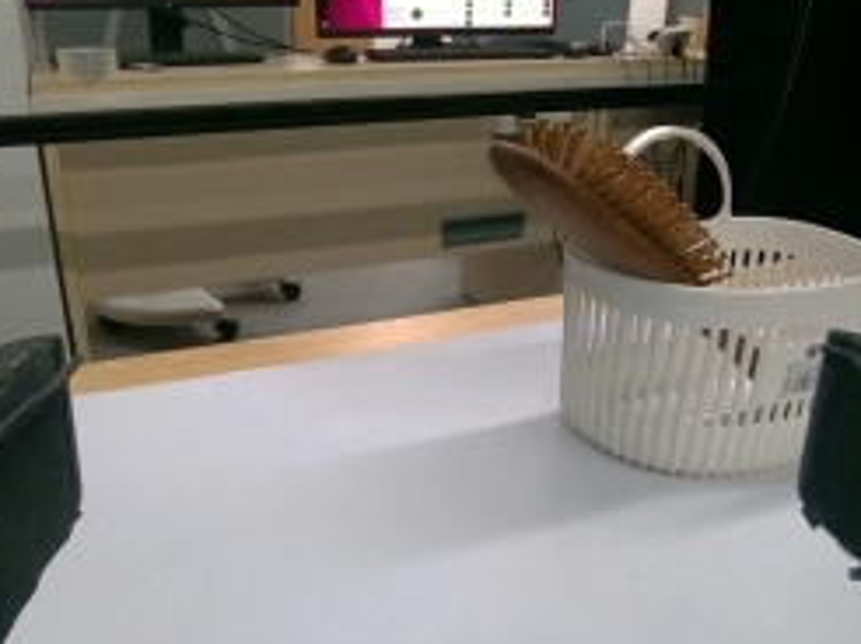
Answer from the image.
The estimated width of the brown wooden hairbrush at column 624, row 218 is 1.9 in.
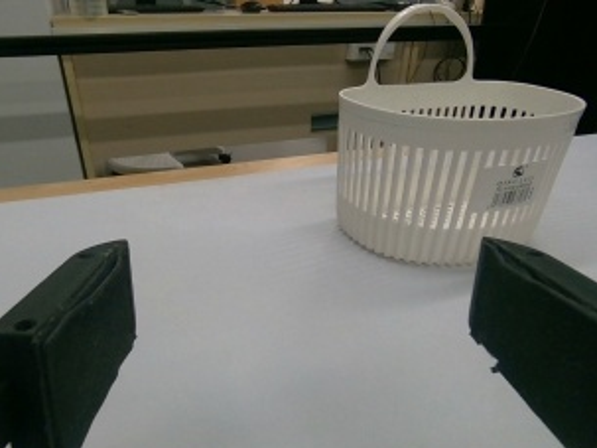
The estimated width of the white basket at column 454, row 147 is 6.1 in.
